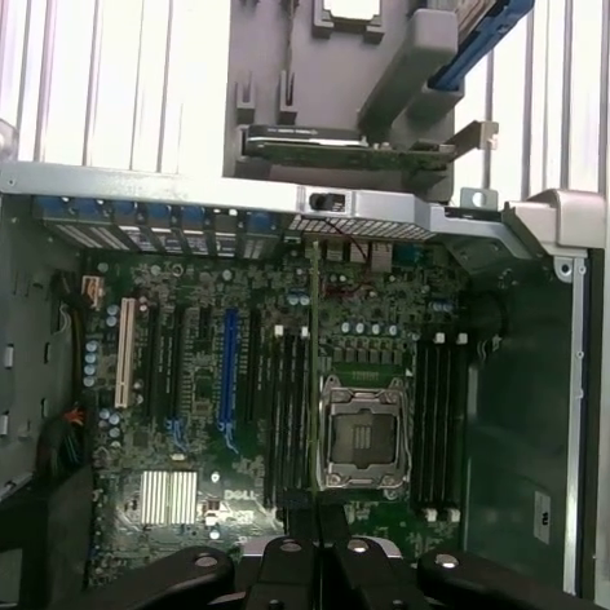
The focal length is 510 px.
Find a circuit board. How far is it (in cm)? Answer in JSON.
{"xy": [216, 354], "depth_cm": 41.5}
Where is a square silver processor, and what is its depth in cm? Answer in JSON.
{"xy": [362, 446], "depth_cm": 42.3}
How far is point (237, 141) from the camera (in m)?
0.401
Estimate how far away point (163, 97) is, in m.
0.437
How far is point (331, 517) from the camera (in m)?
0.131
